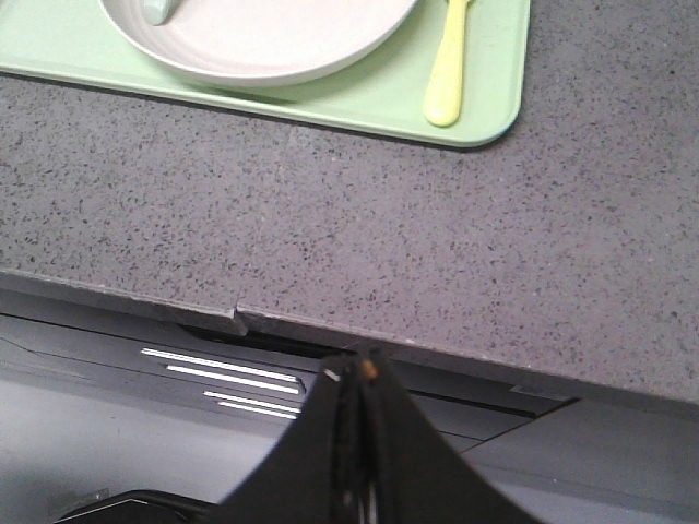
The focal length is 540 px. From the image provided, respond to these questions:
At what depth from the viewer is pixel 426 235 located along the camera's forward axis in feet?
1.01

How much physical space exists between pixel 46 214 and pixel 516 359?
0.28 m

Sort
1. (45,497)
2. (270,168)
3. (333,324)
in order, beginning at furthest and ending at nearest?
(45,497), (270,168), (333,324)

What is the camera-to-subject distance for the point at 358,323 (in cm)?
28.8

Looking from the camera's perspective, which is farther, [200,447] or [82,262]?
[200,447]

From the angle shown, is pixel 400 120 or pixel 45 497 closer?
pixel 400 120

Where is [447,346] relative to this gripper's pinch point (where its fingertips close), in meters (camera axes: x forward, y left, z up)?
(0.165, -0.050, -0.019)

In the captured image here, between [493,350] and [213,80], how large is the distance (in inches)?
8.91

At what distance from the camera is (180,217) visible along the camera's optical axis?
0.32 meters

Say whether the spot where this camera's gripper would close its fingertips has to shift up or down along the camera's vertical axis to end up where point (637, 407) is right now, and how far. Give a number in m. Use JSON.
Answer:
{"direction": "down", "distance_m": 0.054}

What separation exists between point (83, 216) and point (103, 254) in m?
0.03

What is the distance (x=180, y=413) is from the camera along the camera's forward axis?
1.14 m

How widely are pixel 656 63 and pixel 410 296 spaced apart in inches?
9.24

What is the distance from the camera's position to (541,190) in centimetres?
32.0

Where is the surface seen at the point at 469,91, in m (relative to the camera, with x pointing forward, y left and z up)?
(0.350, -0.080, 0.102)

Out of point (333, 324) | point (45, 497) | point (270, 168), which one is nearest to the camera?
point (333, 324)

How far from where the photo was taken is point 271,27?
0.37 m

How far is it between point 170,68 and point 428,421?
303mm

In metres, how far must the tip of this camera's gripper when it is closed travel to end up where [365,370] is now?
0.02

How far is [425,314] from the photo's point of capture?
289 mm

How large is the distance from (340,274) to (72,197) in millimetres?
168

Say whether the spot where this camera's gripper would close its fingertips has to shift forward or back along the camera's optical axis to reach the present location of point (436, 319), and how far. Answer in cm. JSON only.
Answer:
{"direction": "forward", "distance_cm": 17.1}

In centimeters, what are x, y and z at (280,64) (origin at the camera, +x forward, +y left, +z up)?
(36.0, 4.4, 12.3)

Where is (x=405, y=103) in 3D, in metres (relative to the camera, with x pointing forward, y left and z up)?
(0.346, -0.038, 0.094)

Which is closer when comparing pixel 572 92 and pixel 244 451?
pixel 572 92

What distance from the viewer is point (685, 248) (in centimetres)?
30.2

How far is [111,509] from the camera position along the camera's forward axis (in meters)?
0.98
